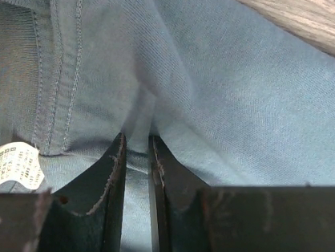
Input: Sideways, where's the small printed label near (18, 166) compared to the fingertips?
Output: Maybe 6.0 cm to the left.
